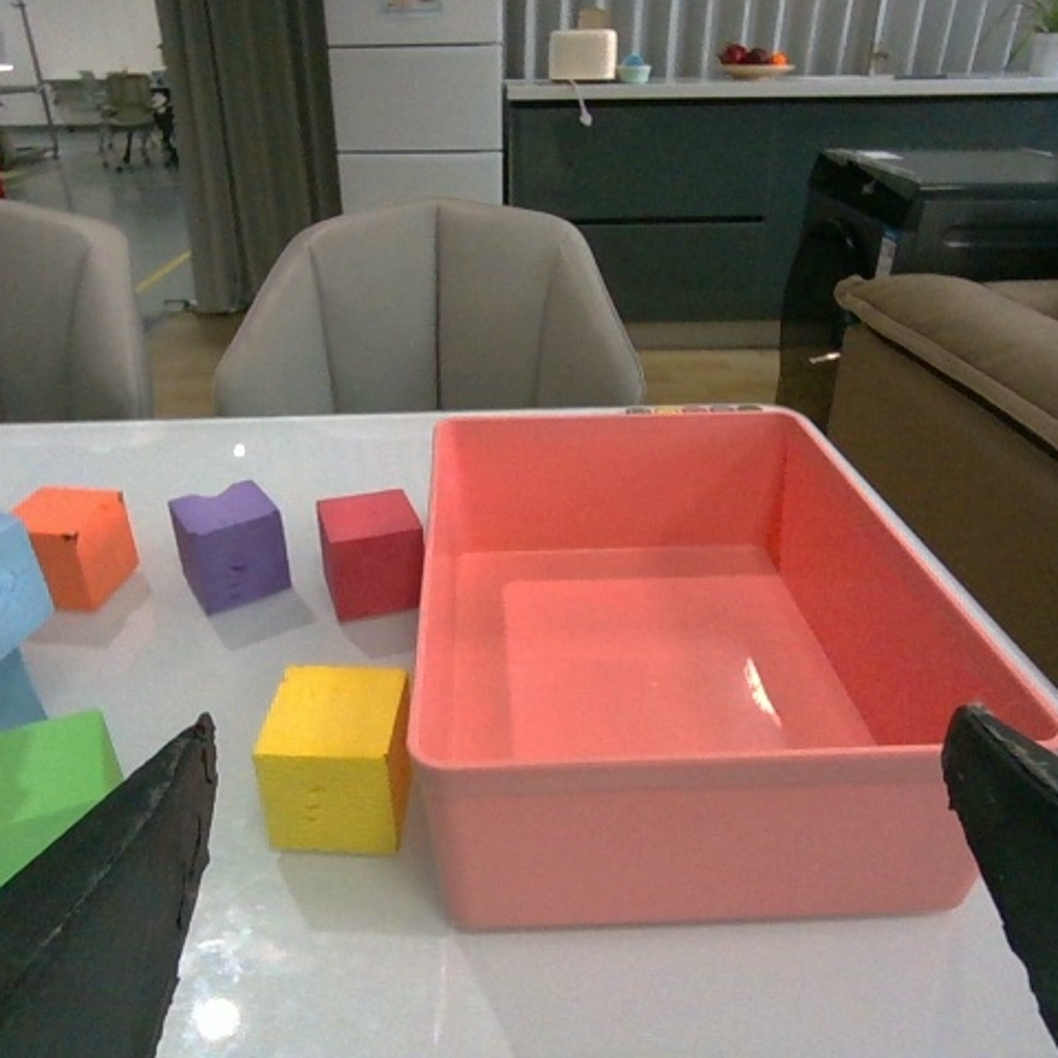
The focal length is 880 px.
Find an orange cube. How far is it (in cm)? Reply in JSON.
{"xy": [78, 545], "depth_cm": 55.9}
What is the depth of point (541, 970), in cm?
35.8
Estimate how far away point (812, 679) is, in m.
0.51
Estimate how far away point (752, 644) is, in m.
0.54
